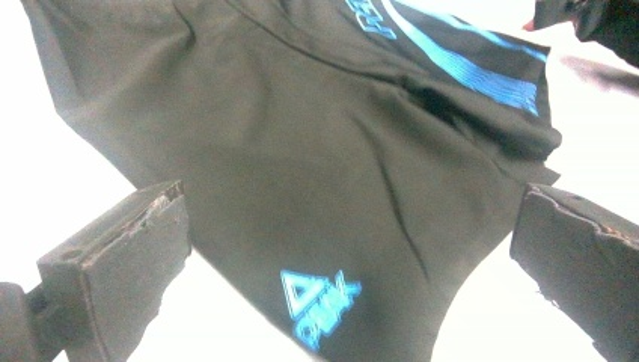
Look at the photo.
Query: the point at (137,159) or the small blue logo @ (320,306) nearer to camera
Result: The small blue logo @ (320,306)
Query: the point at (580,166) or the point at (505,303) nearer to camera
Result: The point at (505,303)
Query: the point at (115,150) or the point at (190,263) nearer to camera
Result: The point at (190,263)
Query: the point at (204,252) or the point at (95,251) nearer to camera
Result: The point at (95,251)
